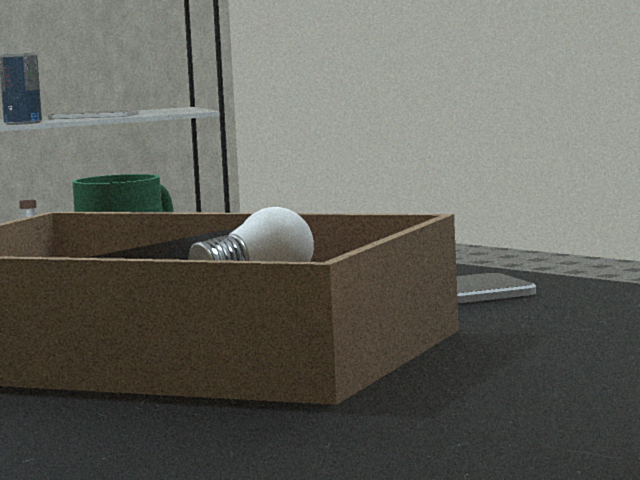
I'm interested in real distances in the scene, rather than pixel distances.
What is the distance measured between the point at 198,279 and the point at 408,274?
0.457 feet

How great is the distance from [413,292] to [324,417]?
0.15m

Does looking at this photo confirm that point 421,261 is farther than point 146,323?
Yes

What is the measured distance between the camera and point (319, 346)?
88.1 cm

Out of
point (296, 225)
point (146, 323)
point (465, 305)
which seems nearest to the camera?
point (146, 323)

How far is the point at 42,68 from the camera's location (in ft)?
17.10

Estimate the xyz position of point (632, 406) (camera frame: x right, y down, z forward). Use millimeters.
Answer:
(159, 85, 847)

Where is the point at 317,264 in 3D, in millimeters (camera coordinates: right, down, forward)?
(-1, 13, 874)

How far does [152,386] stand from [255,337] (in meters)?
0.07

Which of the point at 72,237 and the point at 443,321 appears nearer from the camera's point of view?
the point at 443,321

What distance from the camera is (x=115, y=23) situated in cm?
557.5

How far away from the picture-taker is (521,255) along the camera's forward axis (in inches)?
269.73

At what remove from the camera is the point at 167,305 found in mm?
914

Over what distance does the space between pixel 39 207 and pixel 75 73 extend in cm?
47.2

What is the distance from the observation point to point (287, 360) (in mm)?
890

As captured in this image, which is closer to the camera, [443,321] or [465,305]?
[443,321]

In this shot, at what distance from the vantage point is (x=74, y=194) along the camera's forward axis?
4.417 ft

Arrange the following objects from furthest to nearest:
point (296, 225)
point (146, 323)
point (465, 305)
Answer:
point (465, 305)
point (296, 225)
point (146, 323)

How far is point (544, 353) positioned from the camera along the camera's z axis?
3.225 feet

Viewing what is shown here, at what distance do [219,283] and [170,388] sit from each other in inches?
2.70

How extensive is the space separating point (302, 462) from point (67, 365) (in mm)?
222

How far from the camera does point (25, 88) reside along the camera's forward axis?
2.87 metres

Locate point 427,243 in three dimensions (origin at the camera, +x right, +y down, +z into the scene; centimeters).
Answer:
(6.5, 0.2, 100.8)
